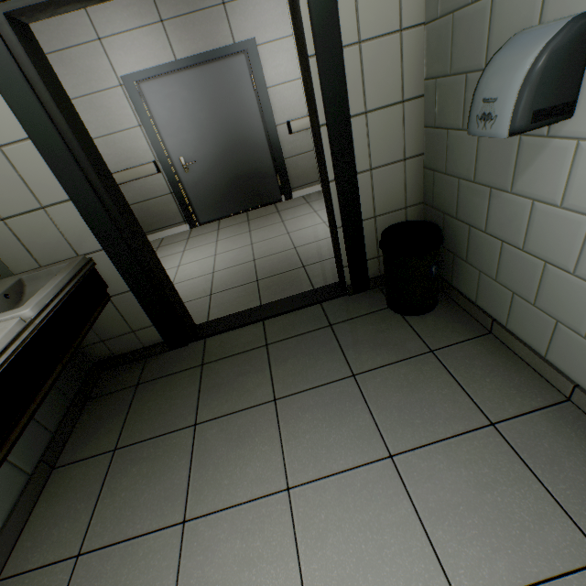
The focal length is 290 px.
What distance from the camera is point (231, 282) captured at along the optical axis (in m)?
3.14

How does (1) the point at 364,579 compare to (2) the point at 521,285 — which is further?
(2) the point at 521,285

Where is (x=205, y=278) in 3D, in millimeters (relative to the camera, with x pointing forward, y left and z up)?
(3355, 1001, 163)

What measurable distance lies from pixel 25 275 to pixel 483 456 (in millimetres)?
2564

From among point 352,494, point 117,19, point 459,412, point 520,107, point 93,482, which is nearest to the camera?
point 520,107

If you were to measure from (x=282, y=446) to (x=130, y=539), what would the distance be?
0.79 meters

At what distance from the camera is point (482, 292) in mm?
1796

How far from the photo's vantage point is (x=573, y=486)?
1125mm

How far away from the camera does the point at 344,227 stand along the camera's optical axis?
2.12 metres

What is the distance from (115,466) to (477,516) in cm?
180

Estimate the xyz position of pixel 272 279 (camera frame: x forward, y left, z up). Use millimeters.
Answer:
(2975, 209, 135)

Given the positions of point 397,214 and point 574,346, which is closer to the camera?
point 574,346

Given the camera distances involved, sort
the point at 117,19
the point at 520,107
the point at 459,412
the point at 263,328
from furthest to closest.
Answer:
the point at 117,19 > the point at 263,328 > the point at 459,412 > the point at 520,107

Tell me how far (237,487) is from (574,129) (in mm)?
2012

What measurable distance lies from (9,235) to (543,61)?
2.69 metres

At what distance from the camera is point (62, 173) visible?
5.41 ft

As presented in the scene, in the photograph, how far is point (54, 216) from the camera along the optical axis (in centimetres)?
177

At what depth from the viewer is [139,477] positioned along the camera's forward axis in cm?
158

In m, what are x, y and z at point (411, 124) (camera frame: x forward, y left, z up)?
(1.85, -0.75, 1.07)

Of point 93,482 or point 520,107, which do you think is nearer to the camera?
point 520,107

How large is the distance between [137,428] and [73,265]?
1057 millimetres

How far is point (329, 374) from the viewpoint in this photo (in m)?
1.83

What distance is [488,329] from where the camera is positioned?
1809mm
